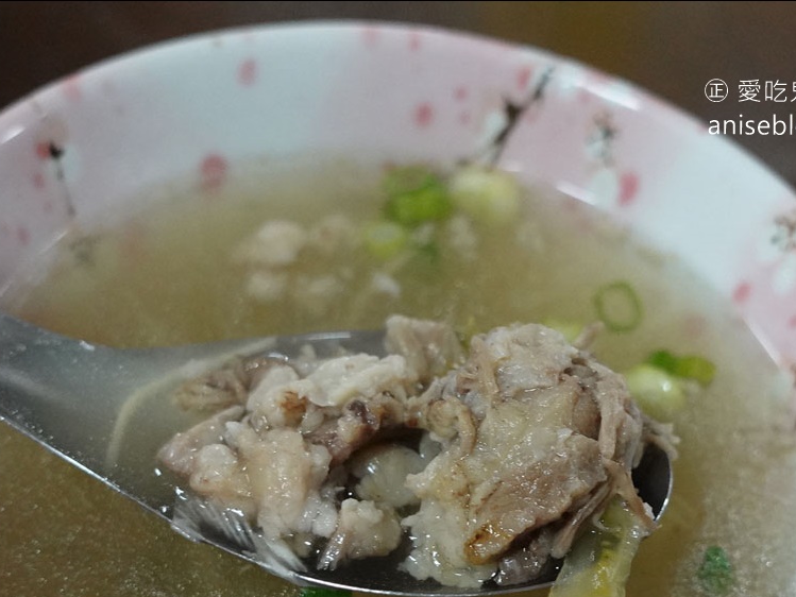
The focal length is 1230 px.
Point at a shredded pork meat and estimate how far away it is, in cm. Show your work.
Location: (422, 447)
Edge pixels: (161, 451), (671, 451)
Span in the image = 671 − 161 = 510 px
Physical span ≈ 5.5 cm
Distance from the camera = focal length × physical span ÷ span in the image = 1230 × 5.5 ÷ 510 = 13.3 cm
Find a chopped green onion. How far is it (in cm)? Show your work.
Location: (486, 194)
Edge pixels: (452, 180), (519, 209)
Span in the image = √((519 − 452)² + (209 − 180)²) = 73 px
Physical span ≈ 1.1 cm
Distance from the camera = focal length × physical span ÷ span in the image = 1230 × 1.1 ÷ 73 = 18.5 cm
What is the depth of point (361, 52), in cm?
17.0
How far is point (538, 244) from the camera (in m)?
0.173
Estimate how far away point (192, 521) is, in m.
0.134
